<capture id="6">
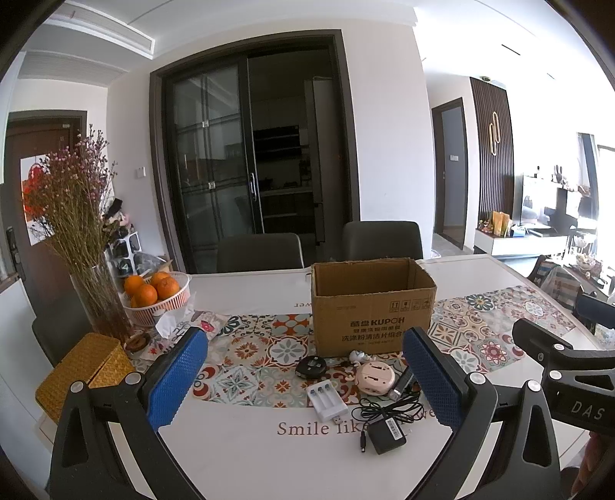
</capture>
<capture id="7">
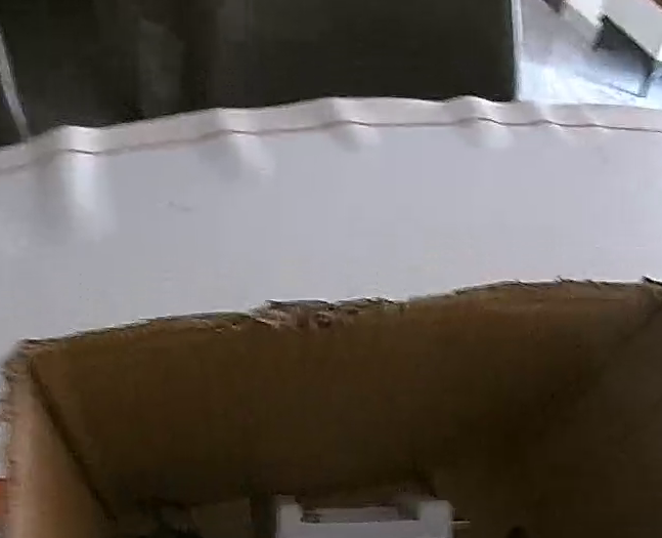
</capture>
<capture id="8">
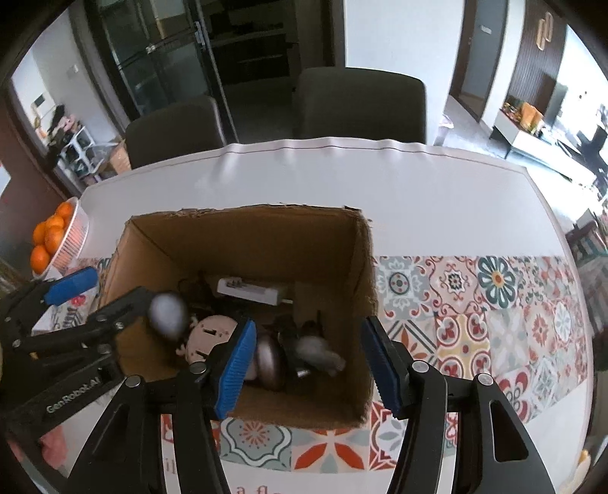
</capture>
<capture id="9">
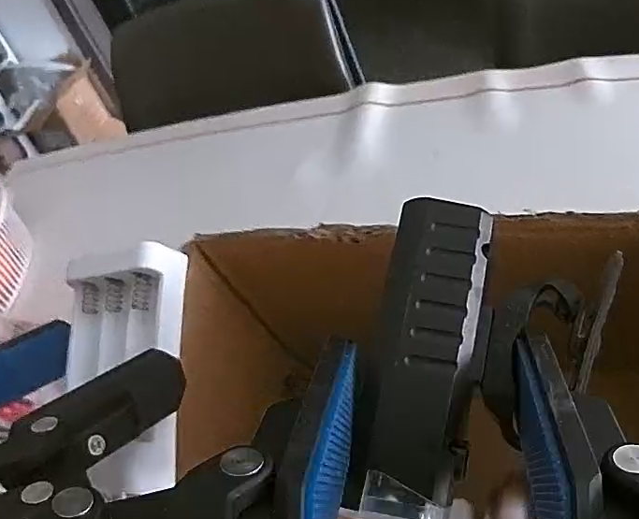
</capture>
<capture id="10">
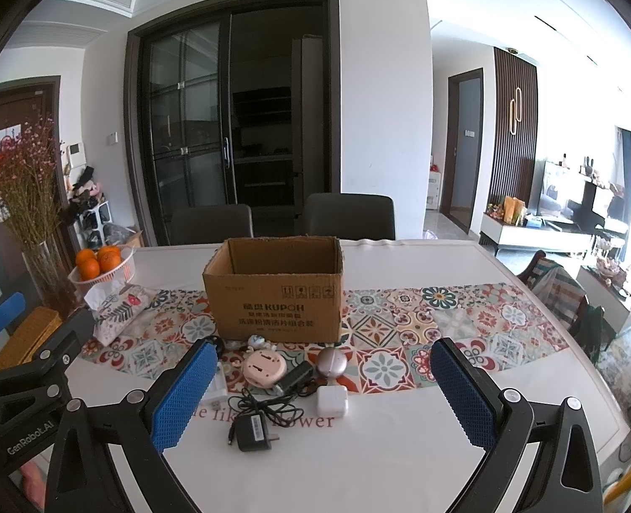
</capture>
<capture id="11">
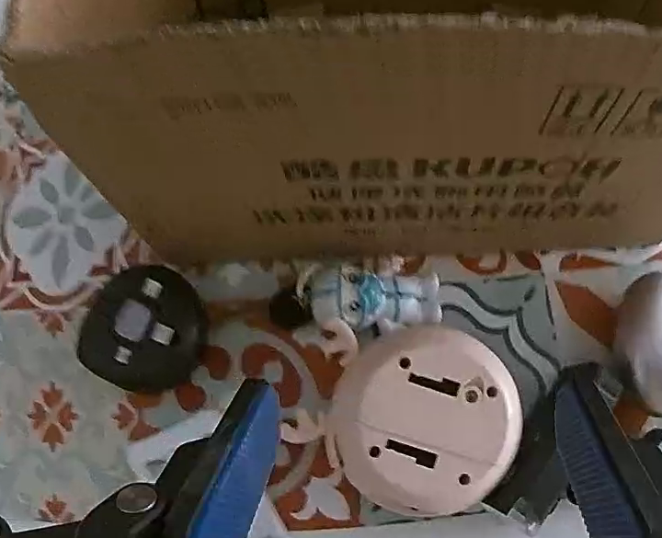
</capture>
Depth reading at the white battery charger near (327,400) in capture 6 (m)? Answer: 0.35 metres.
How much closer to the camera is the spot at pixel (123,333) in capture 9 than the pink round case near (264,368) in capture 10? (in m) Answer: 0.20 metres.
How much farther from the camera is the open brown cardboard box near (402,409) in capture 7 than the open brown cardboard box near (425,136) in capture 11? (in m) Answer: 0.09 metres.
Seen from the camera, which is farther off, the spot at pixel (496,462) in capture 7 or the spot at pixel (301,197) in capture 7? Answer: The spot at pixel (301,197) in capture 7.
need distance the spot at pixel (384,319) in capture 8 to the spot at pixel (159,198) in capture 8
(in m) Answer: 0.50 metres.
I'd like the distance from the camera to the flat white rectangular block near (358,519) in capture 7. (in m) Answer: 0.24 metres.
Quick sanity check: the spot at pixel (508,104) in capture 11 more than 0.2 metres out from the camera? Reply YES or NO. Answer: NO.
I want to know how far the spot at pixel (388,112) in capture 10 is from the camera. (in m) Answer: 1.39 metres.
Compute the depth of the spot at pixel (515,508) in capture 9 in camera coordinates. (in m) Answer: 0.25 metres.
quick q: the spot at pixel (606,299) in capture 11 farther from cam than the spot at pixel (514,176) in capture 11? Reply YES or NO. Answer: YES.
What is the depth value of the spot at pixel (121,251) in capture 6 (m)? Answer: 1.57 metres.
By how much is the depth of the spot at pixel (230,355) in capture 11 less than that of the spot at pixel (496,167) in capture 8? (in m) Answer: 0.17 metres.
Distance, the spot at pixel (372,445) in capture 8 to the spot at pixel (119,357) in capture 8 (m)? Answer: 0.30 metres.
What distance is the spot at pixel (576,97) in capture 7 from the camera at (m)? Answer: 2.21 metres.
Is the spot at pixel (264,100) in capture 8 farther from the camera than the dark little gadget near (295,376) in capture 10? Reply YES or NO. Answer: YES.
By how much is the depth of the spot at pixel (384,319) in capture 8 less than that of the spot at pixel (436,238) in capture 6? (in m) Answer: 3.05 metres.
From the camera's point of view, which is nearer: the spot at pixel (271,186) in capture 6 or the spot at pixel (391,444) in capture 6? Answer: The spot at pixel (391,444) in capture 6.
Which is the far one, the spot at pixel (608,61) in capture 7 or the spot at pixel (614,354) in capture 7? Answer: The spot at pixel (608,61) in capture 7.
